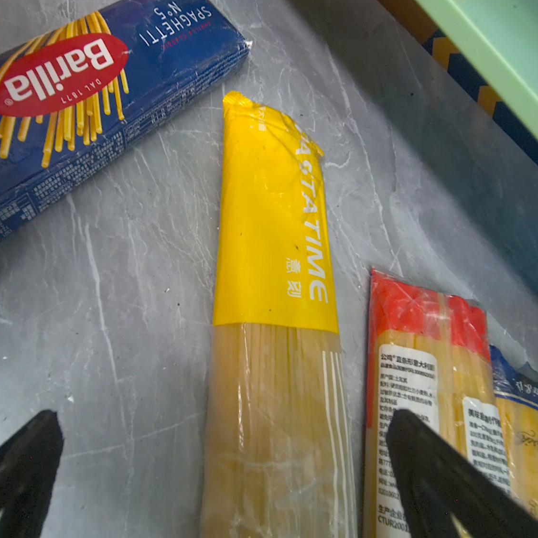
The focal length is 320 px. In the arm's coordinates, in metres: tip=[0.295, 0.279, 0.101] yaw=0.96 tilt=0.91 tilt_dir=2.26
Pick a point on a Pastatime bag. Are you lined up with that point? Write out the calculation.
Pastatime bag: pixel (272, 214)
Spot straight below the gripper: (170, 407)
Error right in the image ≈ 0.050 m
Error up in the image ≈ 0.101 m
Image right, in the arm's axes = (cos(yaw), sin(yaw)) = (cos(0.96), sin(0.96)) = (0.574, 0.819)
Image up, in the arm's axes = (-sin(yaw), cos(yaw)) = (-0.819, 0.574)
Move = error right * image right + error up * image up = 0.050 * (0.574, 0.819) + 0.101 * (-0.819, 0.574) = (-0.054, 0.099) m
New position = tip + move = (0.295, 0.279) + (-0.054, 0.099) = (0.241, 0.378) m
Length of the move = sqrt((-0.054)^2 + 0.099^2) = 0.113 m
Lined up (within 0.02 m)? 0.113 >= 0.02, so no
